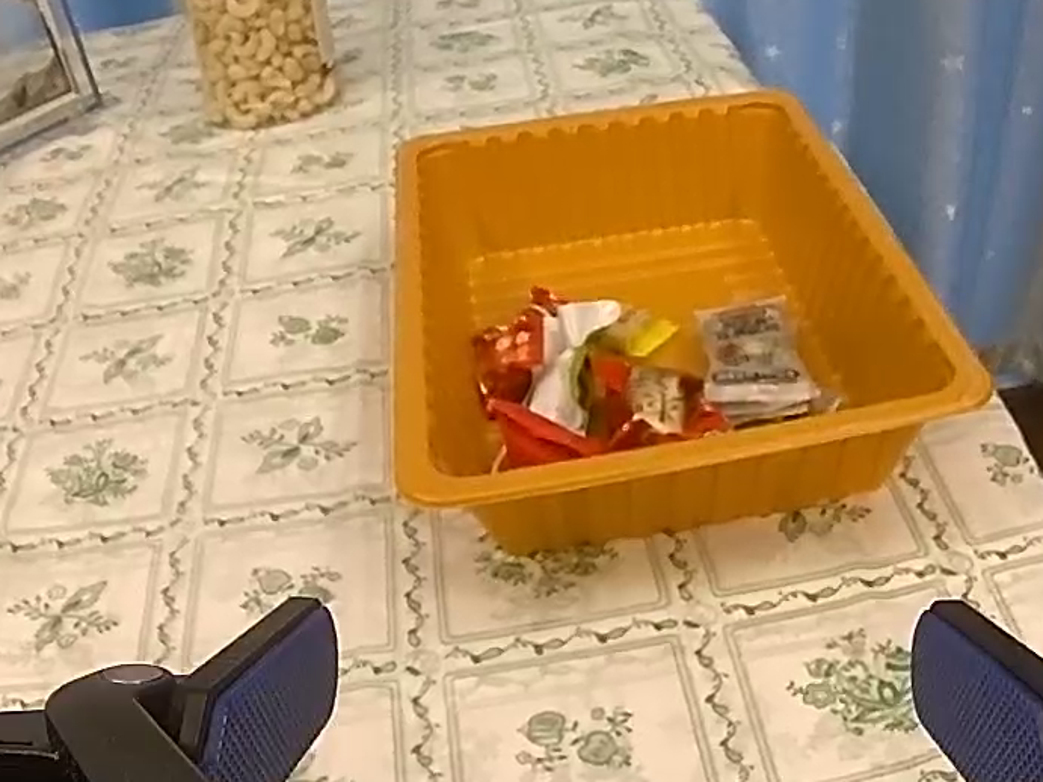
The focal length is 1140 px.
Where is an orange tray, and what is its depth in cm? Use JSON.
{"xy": [683, 206], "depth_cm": 61.0}
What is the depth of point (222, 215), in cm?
65.7
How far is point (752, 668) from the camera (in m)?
0.39
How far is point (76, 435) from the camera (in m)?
0.51
